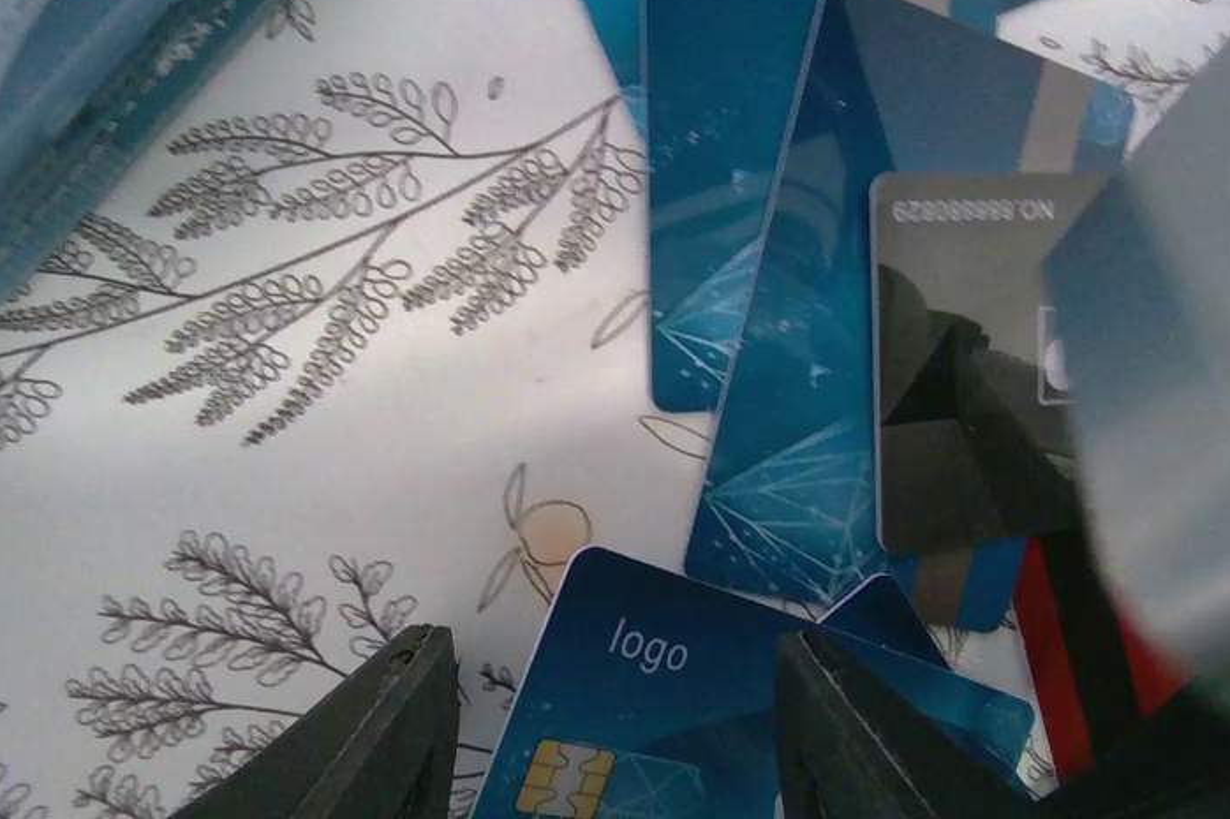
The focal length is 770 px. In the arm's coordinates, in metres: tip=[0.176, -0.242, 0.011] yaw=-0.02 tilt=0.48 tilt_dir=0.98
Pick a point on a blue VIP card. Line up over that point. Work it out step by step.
Blue VIP card: at (637, 738)
Where the gripper would land: (614, 661)
Error right in the picture: about 0.003 m
Error up in the picture: about -0.011 m
Picture right, in the arm's axes = (cos(yaw), sin(yaw)) = (cos(-0.02), sin(-0.02)) = (1.000, -0.020)
Picture up, in the arm's axes = (-sin(yaw), cos(yaw)) = (0.020, 1.000)
Move = error right * picture right + error up * picture up = 0.003 * (1.000, -0.020) + (-0.011) * (0.020, 1.000) = (0.003, -0.011) m
Goal = tip + move = (0.176, -0.242) + (0.003, -0.011) = (0.179, -0.253) m
Distance to move = sqrt(0.003^2 + (-0.011)^2) = 0.011 m
Lined up before moving (within 0.02 m)? 0.011 < 0.02, so yes
